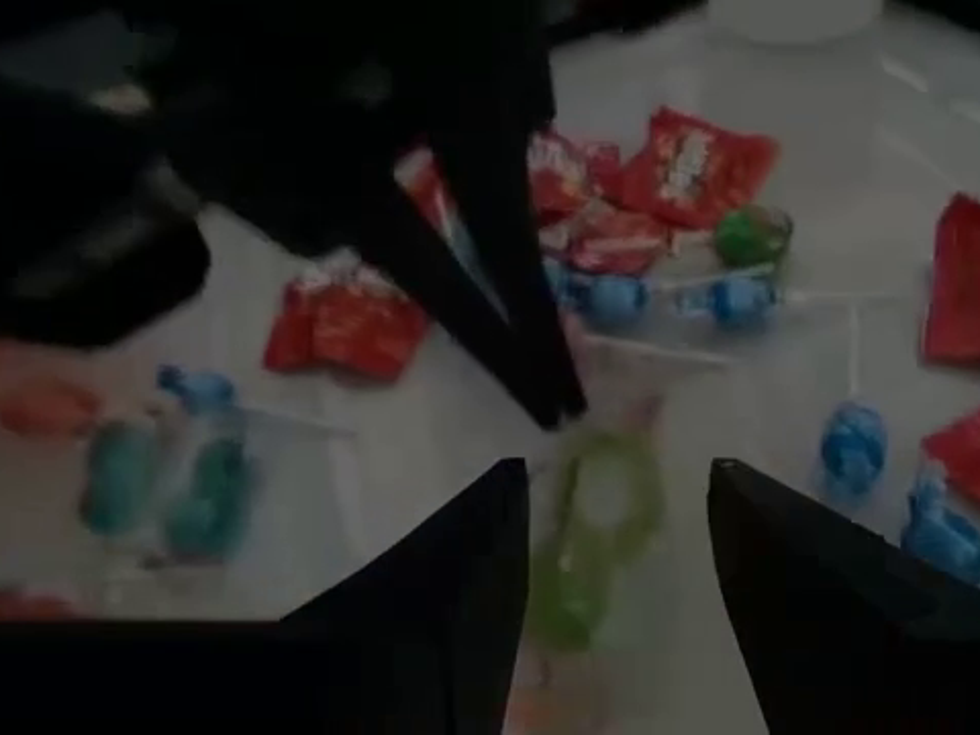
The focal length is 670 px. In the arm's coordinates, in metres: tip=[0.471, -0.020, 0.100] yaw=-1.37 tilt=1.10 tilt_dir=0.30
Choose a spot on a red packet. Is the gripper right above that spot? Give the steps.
Red packet: at (695, 174)
Where the gripper would land: (670, 683)
Error right in the image ≈ 0.037 m
Error up in the image ≈ 0.233 m
Image right, in the arm's axes = (cos(yaw), sin(yaw)) = (cos(-1.37), sin(-1.37)) = (0.199, -0.980)
Image up, in the arm's axes = (-sin(yaw), cos(yaw)) = (0.980, 0.199)
Move = error right × image right + error up × image up = 0.037 × (0.199, -0.980) + 0.233 × (0.980, 0.199) = (0.236, 0.010) m
Goal = tip + move = (0.471, -0.020) + (0.236, 0.010) = (0.707, -0.010) m
Distance to move = √(0.236² + 0.010²) = 0.236 m
Lined up (within 0.02 m)? 0.236 ≥ 0.02, so no
